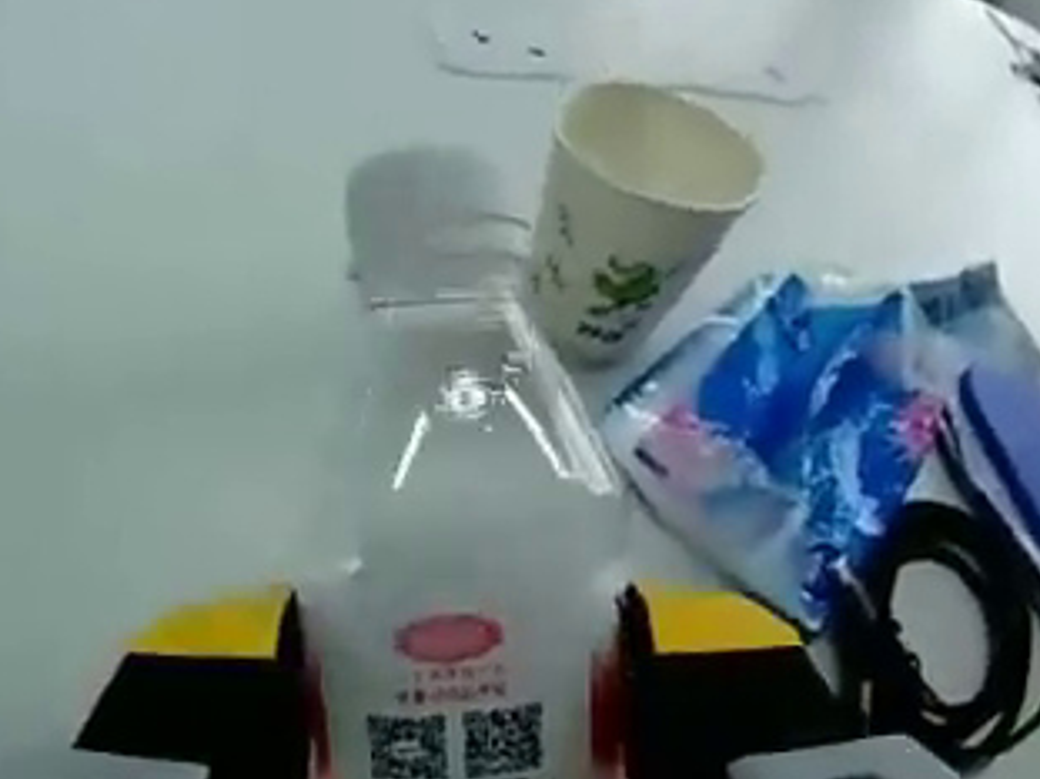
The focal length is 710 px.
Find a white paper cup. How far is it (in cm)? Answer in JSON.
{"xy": [613, 195], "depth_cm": 19.6}
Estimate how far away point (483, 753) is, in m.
0.085
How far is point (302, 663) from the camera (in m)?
0.091
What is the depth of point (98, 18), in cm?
35.9
